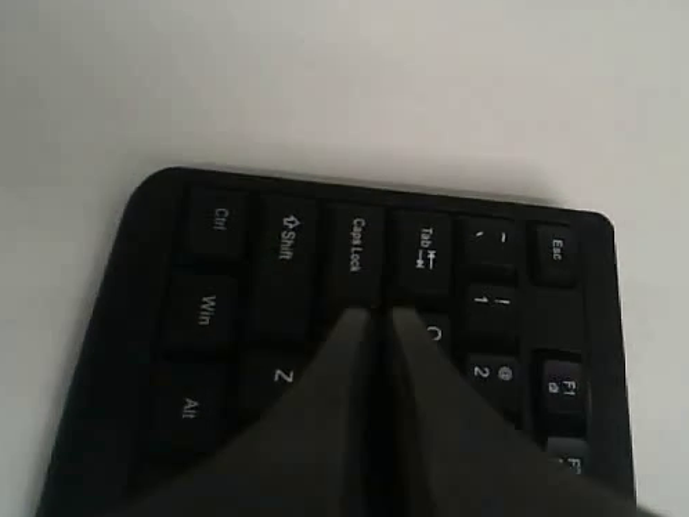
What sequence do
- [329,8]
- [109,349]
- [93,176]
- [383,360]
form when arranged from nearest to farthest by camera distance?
[383,360], [109,349], [93,176], [329,8]

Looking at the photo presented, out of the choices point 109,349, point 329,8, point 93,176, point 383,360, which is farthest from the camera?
point 329,8

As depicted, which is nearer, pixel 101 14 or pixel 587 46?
pixel 101 14

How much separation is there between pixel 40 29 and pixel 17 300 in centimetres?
8.4

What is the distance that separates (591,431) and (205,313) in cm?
10.3

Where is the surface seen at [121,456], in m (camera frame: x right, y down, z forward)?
(-0.052, 0.046, 0.167)

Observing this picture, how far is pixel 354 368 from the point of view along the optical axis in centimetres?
9.4

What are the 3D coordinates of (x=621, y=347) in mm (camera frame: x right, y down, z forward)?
(76, 24, 188)

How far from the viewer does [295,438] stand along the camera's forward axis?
0.246 feet

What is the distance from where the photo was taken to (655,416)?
0.202 m

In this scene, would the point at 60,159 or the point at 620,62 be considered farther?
the point at 620,62

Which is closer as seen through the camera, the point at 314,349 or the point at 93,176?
the point at 314,349

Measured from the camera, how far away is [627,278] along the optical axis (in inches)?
8.36

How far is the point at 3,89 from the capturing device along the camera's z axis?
0.664 ft

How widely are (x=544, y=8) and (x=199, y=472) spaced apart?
219mm

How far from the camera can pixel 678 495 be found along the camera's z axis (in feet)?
0.645

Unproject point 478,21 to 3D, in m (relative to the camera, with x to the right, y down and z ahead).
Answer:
(0.047, -0.083, 0.232)

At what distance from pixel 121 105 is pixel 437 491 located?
0.175m

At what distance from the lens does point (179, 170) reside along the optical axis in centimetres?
19.0

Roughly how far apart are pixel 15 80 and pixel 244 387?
116mm

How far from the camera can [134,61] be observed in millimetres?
210

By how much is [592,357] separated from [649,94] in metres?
0.104

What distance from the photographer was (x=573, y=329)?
0.187 meters
